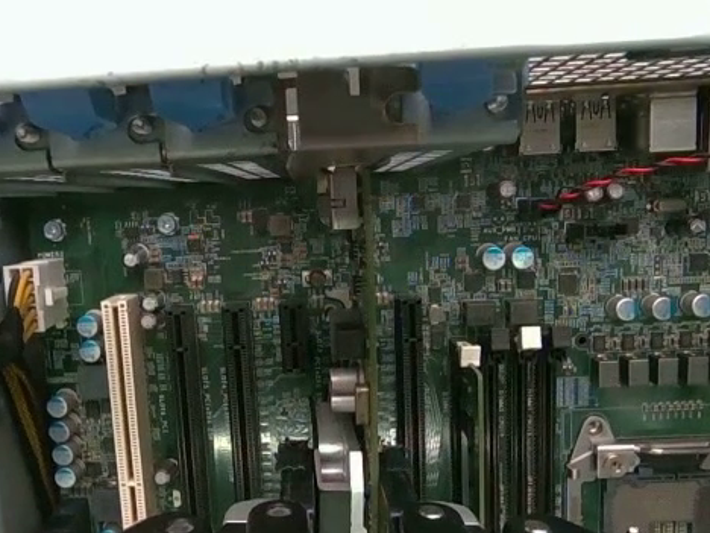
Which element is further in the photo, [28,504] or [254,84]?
[28,504]

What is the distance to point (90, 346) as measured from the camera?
0.206 m

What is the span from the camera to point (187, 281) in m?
0.212

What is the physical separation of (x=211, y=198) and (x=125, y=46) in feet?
0.498

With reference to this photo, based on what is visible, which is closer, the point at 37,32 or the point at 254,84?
the point at 37,32

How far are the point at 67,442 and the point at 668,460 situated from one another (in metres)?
0.221

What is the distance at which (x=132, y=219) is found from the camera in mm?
209

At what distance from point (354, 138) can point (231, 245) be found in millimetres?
117

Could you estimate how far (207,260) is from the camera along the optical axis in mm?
212

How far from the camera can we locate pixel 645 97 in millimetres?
188

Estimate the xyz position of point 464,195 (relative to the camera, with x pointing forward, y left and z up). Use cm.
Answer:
(21.3, -3.8, 2.5)

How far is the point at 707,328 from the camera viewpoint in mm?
222

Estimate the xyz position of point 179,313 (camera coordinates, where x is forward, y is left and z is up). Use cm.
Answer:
(20.5, 6.1, -1.6)

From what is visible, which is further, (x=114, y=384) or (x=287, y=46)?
(x=114, y=384)

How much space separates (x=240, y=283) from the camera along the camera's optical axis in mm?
213

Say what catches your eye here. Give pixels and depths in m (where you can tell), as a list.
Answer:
- gpu (342,501)
- CPU socket (684,494): 0.227 m

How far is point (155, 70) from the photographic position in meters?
0.061

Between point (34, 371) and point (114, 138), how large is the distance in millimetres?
140
